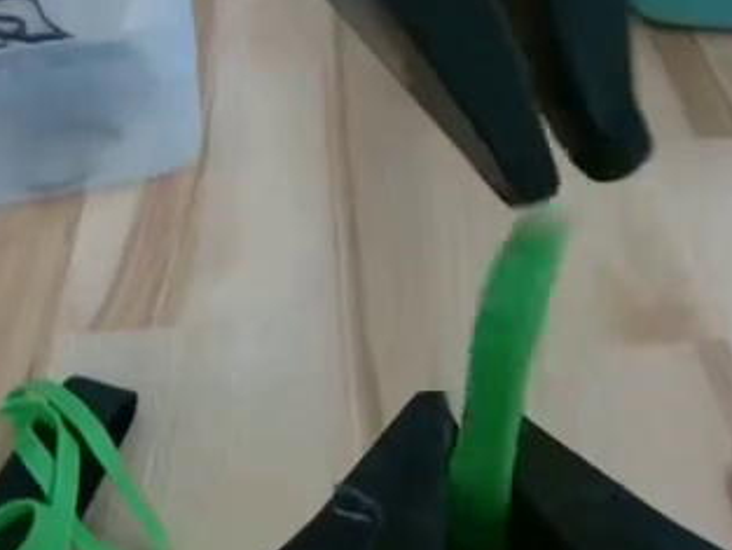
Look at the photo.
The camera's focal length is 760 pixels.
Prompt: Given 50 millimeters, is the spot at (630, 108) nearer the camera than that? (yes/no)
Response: no

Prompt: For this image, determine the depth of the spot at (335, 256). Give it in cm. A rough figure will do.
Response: Around 27 centimeters.

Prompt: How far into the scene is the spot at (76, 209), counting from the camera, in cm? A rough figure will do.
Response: Around 28 centimeters.

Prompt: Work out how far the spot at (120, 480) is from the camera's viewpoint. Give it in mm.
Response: Somewhere near 203 millimeters.

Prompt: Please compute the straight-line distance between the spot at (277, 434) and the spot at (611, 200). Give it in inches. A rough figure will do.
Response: They're about 6 inches apart.

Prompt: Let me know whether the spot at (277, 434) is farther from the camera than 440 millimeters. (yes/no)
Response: no

